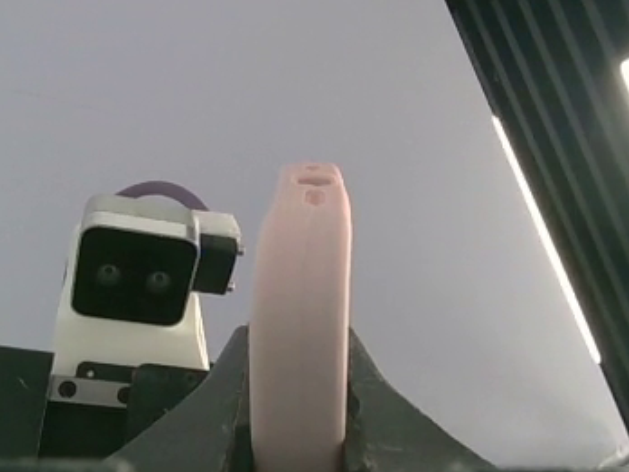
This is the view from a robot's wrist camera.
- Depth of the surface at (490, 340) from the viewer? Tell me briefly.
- Depth: 97.7 centimetres.
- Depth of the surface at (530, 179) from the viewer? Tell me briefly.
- Depth: 310.7 centimetres.
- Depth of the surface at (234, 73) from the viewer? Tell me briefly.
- Depth: 89.9 centimetres.
